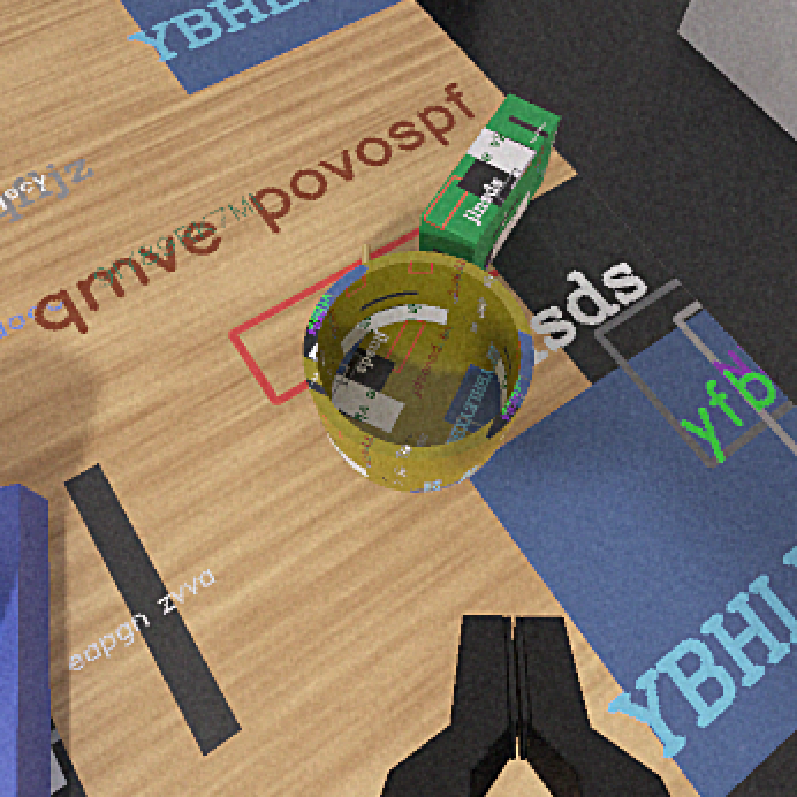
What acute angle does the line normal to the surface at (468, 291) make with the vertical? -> Roughly 88°
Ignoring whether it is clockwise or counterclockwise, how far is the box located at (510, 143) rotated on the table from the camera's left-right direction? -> Roughly 59°
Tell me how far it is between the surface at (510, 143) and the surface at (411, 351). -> Roughly 9.6 centimetres
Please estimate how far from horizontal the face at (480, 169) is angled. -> Roughly 0°
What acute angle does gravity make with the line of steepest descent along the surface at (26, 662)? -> Roughly 2°
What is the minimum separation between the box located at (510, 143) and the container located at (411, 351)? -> Roughly 1.3 centimetres
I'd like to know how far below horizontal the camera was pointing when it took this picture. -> Roughly 68°
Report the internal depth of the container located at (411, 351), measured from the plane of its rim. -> Roughly 4.2 centimetres
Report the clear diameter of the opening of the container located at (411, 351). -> Roughly 7.2 centimetres
